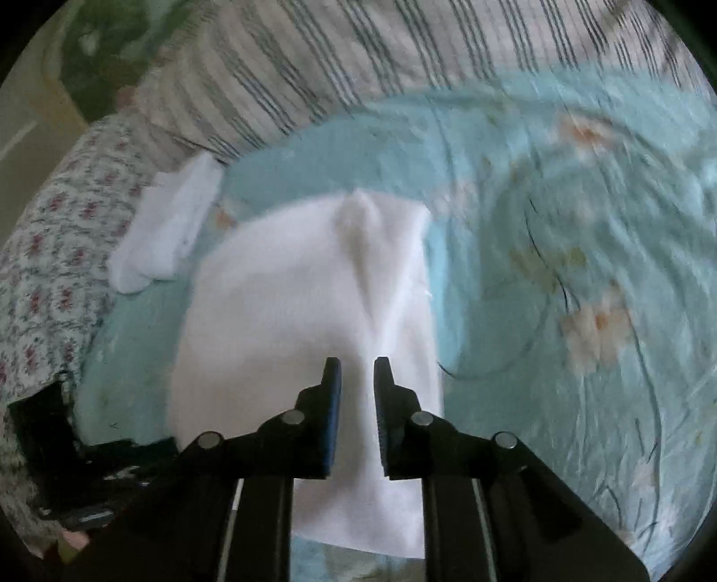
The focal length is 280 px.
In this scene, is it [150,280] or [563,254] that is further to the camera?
[150,280]

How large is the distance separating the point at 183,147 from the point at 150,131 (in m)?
0.127

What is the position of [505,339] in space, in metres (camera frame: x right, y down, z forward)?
(0.130, 0.040, 0.209)

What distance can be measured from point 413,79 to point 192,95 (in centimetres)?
45.9

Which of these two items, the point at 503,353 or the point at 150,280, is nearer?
the point at 503,353

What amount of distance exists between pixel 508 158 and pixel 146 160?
0.865 metres

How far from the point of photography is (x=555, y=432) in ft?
0.501

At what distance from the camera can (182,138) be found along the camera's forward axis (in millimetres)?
494

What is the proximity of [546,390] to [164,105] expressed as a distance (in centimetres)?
84.6

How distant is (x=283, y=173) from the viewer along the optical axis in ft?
1.534

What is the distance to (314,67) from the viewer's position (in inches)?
13.86

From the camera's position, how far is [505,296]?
0.223m

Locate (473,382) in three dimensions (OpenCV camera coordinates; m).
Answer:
(0.098, 0.074, 0.205)

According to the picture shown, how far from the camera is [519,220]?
0.247m

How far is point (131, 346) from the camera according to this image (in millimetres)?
389

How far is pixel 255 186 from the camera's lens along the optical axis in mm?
495

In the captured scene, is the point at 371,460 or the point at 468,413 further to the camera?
the point at 468,413

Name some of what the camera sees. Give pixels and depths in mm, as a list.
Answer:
- folded white towel (166,228): 466 mm
